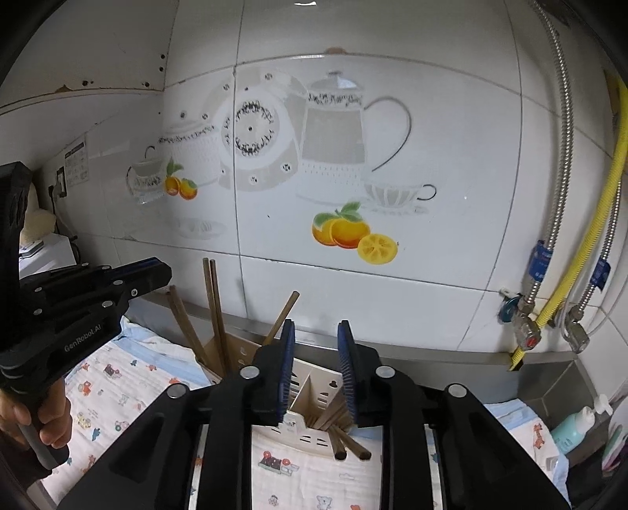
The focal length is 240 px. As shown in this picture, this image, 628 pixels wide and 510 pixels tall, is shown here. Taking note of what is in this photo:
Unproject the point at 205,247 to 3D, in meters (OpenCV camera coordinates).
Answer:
(-0.158, -0.028, 0.327)

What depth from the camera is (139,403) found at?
0.293 metres

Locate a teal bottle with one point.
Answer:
(573, 427)

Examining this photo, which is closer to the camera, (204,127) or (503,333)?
(204,127)

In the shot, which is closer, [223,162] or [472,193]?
[472,193]

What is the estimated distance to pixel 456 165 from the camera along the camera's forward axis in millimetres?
204

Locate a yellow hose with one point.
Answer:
(592, 239)

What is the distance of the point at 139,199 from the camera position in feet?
1.042

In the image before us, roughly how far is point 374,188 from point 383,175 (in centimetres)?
1.8

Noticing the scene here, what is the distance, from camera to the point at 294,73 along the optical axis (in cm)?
19.6

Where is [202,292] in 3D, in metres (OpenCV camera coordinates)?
(-0.184, 0.042, 0.370)

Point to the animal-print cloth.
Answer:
[117,385]

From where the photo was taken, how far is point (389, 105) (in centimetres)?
19.4

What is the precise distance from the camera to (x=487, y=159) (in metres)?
0.189

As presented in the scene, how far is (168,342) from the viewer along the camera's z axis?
40.1cm

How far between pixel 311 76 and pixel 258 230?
0.194 metres

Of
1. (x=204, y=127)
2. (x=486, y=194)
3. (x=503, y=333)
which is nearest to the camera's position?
(x=486, y=194)

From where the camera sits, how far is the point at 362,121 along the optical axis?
20.9 centimetres

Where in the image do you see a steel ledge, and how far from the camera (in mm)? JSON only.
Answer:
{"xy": [451, 357], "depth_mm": 298}

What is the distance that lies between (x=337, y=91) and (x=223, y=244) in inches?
9.47

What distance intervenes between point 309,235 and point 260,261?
80 millimetres
